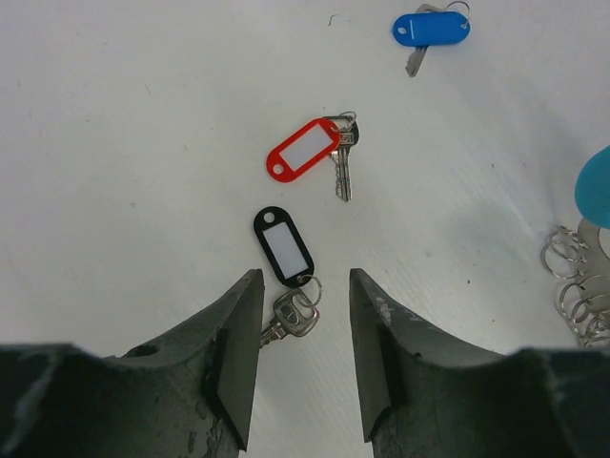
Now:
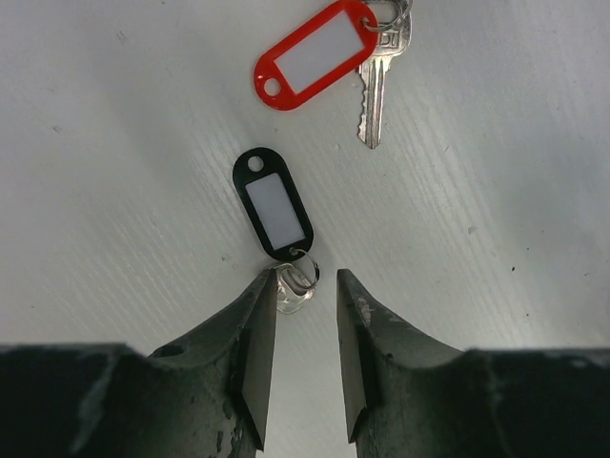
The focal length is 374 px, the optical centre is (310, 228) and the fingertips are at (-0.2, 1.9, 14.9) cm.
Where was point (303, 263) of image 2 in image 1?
[308, 288]
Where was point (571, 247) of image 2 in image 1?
[505, 262]
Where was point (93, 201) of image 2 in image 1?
[148, 253]
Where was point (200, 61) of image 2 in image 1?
[233, 158]
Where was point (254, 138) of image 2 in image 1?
[267, 201]
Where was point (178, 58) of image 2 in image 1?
[219, 157]
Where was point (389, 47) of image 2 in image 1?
[348, 142]
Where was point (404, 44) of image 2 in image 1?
[356, 139]
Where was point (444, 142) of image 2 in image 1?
[395, 196]
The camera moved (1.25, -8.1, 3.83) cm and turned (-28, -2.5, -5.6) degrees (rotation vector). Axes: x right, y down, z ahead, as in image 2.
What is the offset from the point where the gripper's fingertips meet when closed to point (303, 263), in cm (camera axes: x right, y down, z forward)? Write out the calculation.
Match in image 1: (308, 288)
Lens distortion: small
Without the rotation = (308, 288) rotated by (28, 2.5, 5.6) degrees = (328, 101)
Parallax in y = 101 - 263 = -162 px
Pixels from centre = 101 - 228 = -127 px
Depth = (focal length * move down - pixels from centre * move ahead) / parallax = (374 * (-8.1) - (-127) * 3.83) / (-162) = (-3029.4 - (-486.41)) / (-162) = -2542.99 / (-162) = 15.7 cm
Right of the camera = (x - centre x) * depth / focal length = (303 - 310) * 15.7 / 374 = -0.3 cm
Down from the camera = (y - centre y) * depth / focal length = (263 - 228) * 15.7 / 374 = 1.5 cm
Offset = (right, down, depth) - fingertips = (-0.3, 1.5, 15.7) - (-0.2, 1.9, 14.9) = (-0.1, -0.4, 0.8) cm
Is that point where the fingertips would close? maybe
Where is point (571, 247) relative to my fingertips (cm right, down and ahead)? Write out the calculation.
Match in image 1: (505, 262)
Lens distortion: small
Without the rotation = (505, 262) rotated by (28, 2.5, 5.6) degrees = (545, 92)
Parallax in y = 92 - 247 = -155 px
Pixels from centre = 92 - 228 = -136 px
Depth = (focal length * move down - pixels from centre * move ahead) / parallax = (374 * (-8.1) - (-136) * 3.83) / (-155) = (-3029.4 - (-520.88)) / (-155) = -2508.52 / (-155) = 16.2 cm
Right of the camera: about 11.5 cm
Down from the camera: about 0.9 cm
Offset = (right, down, depth) - fingertips = (11.5, 0.9, 16.2) - (-0.2, 1.9, 14.9) = (11.7, -1.0, 1.3) cm
Is that point where the fingertips would close? no
